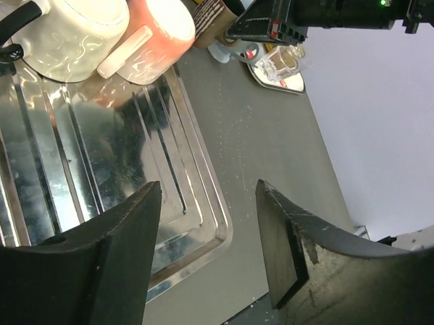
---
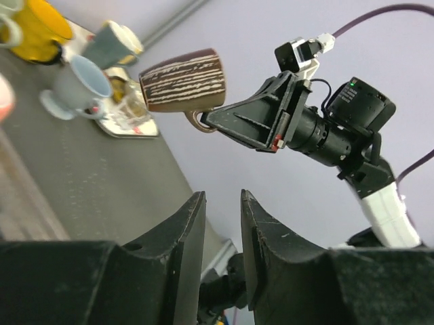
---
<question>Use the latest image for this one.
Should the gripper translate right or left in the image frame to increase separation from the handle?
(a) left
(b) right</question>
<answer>b</answer>
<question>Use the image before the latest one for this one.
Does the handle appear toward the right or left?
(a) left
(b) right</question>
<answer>a</answer>
